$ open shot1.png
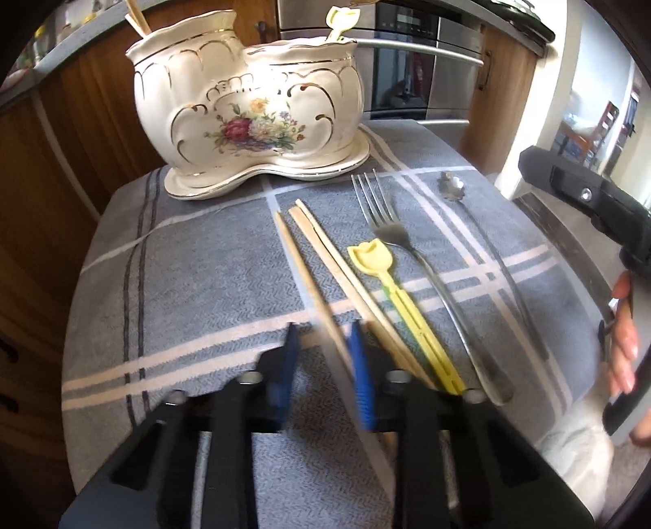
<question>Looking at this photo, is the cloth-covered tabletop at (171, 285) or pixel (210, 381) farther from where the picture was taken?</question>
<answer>The cloth-covered tabletop at (171, 285).</answer>
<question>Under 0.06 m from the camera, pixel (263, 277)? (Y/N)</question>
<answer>N.</answer>
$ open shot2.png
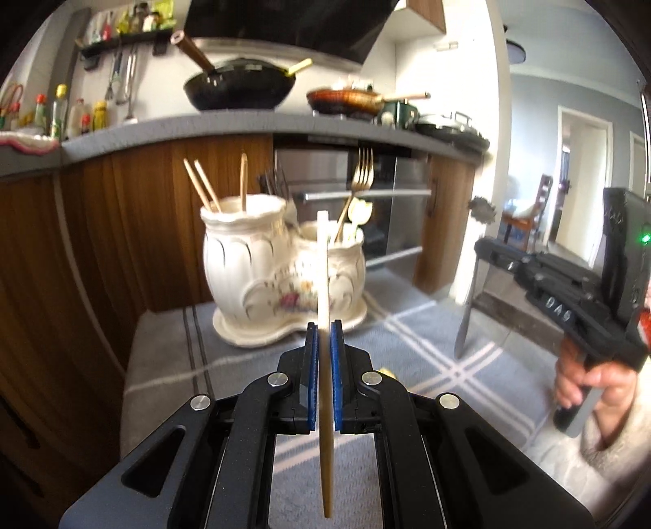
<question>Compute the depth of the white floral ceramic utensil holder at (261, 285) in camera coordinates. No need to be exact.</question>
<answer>0.22 m.</answer>
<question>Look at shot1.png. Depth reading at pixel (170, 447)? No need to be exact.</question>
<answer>0.04 m.</answer>
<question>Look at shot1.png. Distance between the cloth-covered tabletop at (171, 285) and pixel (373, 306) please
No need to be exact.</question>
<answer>0.13 m.</answer>
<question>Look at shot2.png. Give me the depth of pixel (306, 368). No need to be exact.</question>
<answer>0.08 m.</answer>
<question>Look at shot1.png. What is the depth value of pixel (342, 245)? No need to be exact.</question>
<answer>0.16 m.</answer>
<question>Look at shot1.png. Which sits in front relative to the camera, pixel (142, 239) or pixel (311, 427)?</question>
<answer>Pixel (311, 427).</answer>
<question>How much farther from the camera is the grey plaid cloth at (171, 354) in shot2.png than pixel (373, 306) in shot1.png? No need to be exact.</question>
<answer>0.10 m.</answer>
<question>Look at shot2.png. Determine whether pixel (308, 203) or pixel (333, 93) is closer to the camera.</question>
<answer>Pixel (308, 203).</answer>
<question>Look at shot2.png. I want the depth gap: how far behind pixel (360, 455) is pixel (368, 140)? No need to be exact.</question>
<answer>0.56 m.</answer>
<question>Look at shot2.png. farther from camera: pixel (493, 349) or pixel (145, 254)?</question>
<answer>Pixel (145, 254).</answer>
